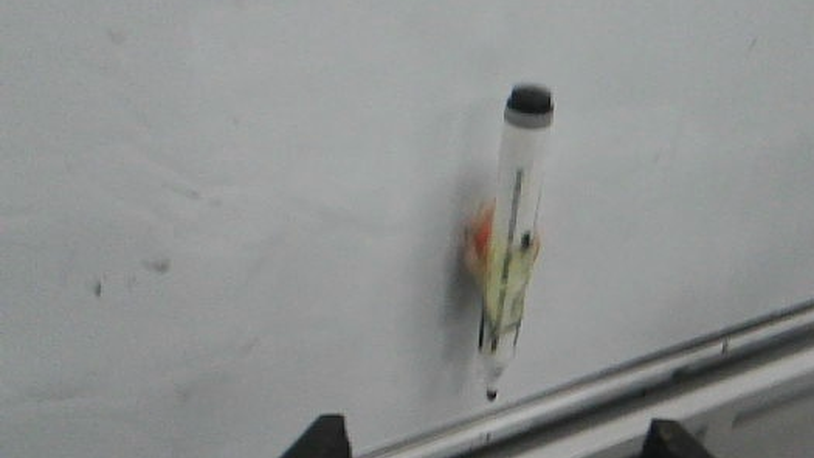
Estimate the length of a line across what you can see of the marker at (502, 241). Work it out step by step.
Actual size ≈ 2.2 cm
Endpoints: (476, 238), (537, 245)
Size in the image = √((537 - 476)² + (245 - 238)²) = 61 px
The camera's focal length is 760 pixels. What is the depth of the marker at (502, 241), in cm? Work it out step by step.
Distance from the camera = focal length · actual size / size in the image = 760 · 2.2 / 61 = 27.4 cm
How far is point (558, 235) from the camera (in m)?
0.30
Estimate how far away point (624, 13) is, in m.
0.25
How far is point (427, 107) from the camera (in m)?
0.24
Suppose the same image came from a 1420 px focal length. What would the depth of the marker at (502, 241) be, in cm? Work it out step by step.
Distance from the camera = focal length · actual size / size in the image = 1420 · 2.2 / 61 = 51.2 cm
